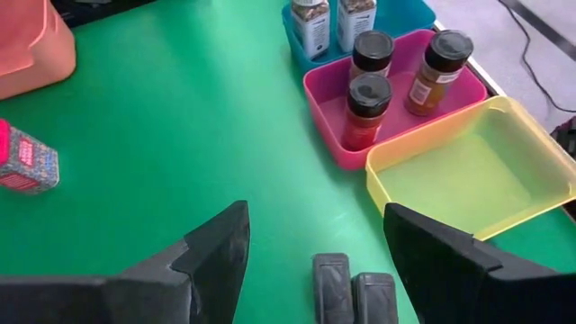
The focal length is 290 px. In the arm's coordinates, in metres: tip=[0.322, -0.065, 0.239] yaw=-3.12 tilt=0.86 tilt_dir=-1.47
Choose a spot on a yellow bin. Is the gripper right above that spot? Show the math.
Yellow bin: at (479, 170)
Going straight down, the gripper lands at: (320, 275)
Gap right in the picture ≈ 0.200 m
Gap up in the picture ≈ 0.131 m
Picture right, in the arm's axes = (cos(yaw), sin(yaw)) = (cos(-3.12), sin(-3.12)) = (-1.000, -0.022)
Picture up, in the arm's axes = (-sin(yaw), cos(yaw)) = (0.022, -1.000)
Move = gap right * picture right + gap up * picture up = 0.200 * (-1.000, -0.022) + 0.131 * (0.022, -1.000) = (-0.197, -0.135) m
Target = tip + move = (0.322, -0.065) + (-0.197, -0.135) = (0.125, -0.200) m
Length of the move = sqrt((-0.197)^2 + (-0.135)^2) = 0.239 m
Lined up (within 0.02 m)? 0.239 >= 0.02, so no
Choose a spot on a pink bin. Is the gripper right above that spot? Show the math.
Pink bin: at (327, 80)
Going straight down, the gripper lands at: (320, 275)
Gap right in the picture ≈ 0.017 m
Gap up in the picture ≈ 0.246 m
Picture right, in the arm's axes = (cos(yaw), sin(yaw)) = (cos(-3.12), sin(-3.12)) = (-1.000, -0.022)
Picture up, in the arm's axes = (-sin(yaw), cos(yaw)) = (0.022, -1.000)
Move = gap right * picture right + gap up * picture up = 0.017 * (-1.000, -0.022) + 0.246 * (0.022, -1.000) = (-0.012, -0.246) m
Target = tip + move = (0.322, -0.065) + (-0.012, -0.246) = (0.310, -0.311) m
Length of the move = sqrt((-0.012)^2 + (-0.246)^2) = 0.246 m
Lined up (within 0.02 m)? 0.246 >= 0.02, so no
